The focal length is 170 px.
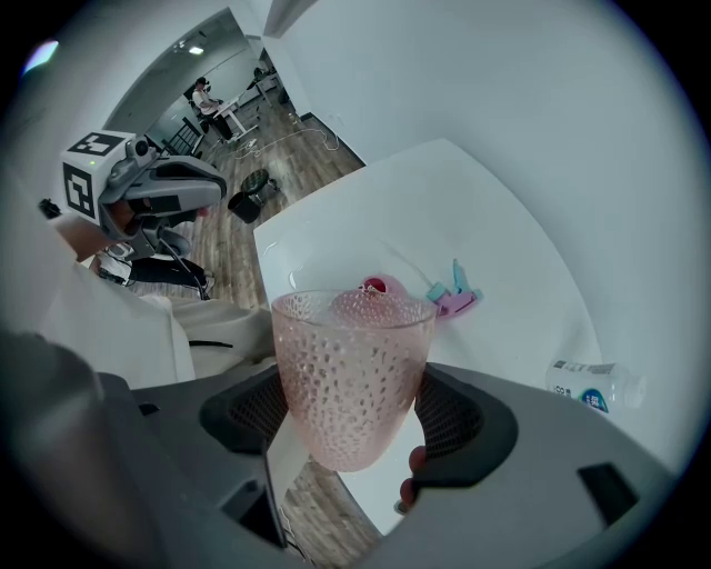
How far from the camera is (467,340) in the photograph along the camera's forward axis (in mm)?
234

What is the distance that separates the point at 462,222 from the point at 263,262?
43.7 cm

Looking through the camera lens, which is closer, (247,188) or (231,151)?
(247,188)

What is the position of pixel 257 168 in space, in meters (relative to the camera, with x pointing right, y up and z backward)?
(-1.311, 1.564, -1.881)

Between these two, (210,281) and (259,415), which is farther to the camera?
(210,281)

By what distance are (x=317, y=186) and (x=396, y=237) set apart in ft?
4.94

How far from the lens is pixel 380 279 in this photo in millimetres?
147

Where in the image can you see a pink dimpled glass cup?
(352, 362)

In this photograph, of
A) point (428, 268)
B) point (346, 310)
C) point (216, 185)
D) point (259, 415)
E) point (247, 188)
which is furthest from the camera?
point (247, 188)

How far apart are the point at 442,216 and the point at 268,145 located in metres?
3.05

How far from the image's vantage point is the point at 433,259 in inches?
11.17

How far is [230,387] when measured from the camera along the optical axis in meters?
0.05

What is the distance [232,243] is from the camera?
5.031ft

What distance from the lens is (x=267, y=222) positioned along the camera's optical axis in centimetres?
40.3

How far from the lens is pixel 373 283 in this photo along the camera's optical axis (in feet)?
0.48

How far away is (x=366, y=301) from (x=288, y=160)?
2371 mm

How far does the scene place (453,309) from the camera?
242 mm

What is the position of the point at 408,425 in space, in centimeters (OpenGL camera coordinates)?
(8.9, -22.9, -21.6)
